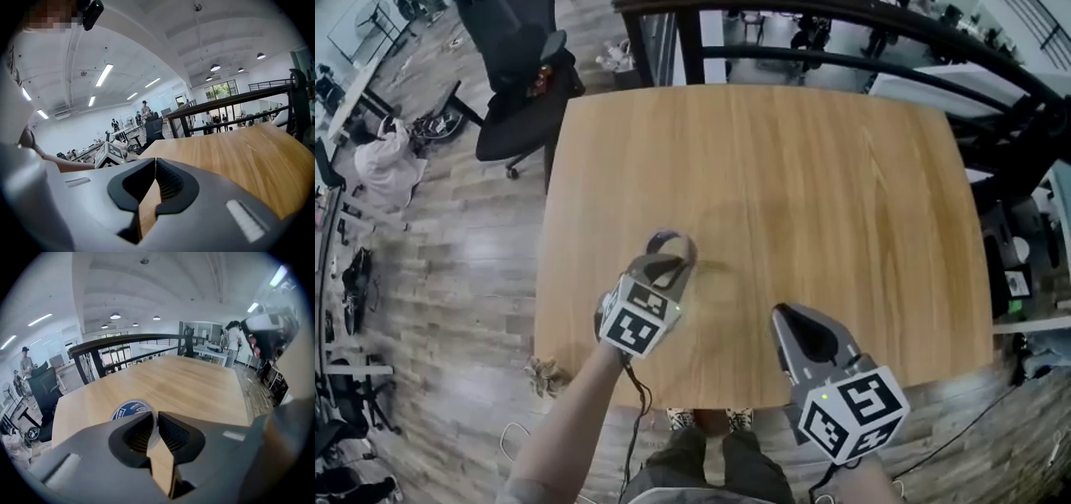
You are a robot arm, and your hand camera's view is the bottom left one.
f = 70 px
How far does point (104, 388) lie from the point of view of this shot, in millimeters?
394 mm
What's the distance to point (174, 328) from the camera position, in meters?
6.202 m
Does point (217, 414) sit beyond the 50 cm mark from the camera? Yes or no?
no
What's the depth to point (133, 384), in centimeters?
42.4 cm
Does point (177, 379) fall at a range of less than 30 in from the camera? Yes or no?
yes
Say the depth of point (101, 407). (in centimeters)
27.6 cm
